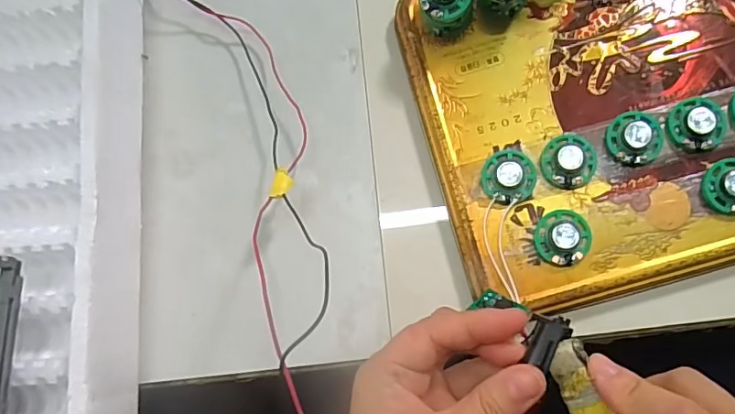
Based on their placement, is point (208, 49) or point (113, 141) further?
point (208, 49)

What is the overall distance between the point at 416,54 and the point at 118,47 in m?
0.162

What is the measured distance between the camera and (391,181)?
0.290 metres

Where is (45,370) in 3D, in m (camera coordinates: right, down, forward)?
(-0.154, 0.080, 0.268)

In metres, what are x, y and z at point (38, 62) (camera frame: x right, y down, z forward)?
(-0.174, -0.077, 0.302)

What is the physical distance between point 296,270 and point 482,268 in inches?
4.08

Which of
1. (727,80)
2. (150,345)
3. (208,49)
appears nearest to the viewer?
(727,80)

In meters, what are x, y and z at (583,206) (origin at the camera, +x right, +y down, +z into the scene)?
(0.111, 0.000, 0.251)

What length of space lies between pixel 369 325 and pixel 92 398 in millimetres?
132

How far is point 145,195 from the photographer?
30.7 cm

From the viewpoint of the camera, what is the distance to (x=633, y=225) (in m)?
0.245

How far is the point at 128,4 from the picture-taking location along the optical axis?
0.310 metres

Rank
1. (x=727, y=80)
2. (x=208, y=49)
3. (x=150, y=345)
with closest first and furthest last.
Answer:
(x=727, y=80)
(x=150, y=345)
(x=208, y=49)

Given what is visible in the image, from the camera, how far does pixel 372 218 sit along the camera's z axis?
28.7cm

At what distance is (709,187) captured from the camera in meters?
0.239

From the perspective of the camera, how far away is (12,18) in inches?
12.16

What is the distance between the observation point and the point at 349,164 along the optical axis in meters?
0.294

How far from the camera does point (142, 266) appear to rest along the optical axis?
29.7 cm

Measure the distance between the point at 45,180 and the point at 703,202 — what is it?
337 mm

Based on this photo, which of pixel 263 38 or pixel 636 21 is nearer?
pixel 636 21

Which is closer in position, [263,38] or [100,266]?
[100,266]

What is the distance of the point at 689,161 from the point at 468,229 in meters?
0.119
